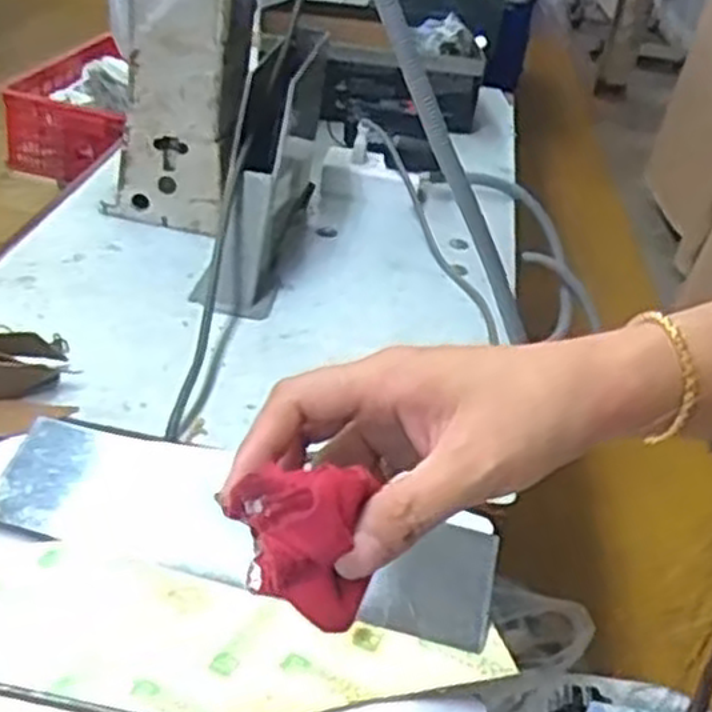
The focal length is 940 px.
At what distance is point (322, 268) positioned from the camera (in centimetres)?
96.5

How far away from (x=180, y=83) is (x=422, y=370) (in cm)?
66.1

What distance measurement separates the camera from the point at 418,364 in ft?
1.08

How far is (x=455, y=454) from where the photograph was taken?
12.47 inches

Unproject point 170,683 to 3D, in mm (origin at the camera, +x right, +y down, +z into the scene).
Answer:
(-102, 180, 520)

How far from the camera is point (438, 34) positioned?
1.36 meters

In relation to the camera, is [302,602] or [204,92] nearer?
[302,602]

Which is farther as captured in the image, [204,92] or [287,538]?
[204,92]

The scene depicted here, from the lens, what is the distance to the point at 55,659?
0.52 metres

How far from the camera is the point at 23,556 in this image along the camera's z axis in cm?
58.0

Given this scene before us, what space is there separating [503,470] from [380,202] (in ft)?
2.66

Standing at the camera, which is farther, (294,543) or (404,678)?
(404,678)

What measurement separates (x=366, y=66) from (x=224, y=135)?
1.363 ft

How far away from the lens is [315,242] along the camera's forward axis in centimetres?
102.3

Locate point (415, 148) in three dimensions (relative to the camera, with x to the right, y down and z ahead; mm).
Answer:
(71, -247, 1109)

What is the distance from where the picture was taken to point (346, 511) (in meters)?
0.31

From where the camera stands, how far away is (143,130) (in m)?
0.95

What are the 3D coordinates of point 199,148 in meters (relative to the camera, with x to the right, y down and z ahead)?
(-0.160, -0.212, 0.951)

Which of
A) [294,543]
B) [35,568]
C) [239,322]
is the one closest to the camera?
[294,543]

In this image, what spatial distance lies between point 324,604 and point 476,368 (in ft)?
0.31

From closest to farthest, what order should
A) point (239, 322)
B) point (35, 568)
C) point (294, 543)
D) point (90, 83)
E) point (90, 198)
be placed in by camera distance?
point (294, 543)
point (35, 568)
point (239, 322)
point (90, 198)
point (90, 83)

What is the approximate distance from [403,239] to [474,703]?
584 mm

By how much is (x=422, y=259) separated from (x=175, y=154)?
0.28 m
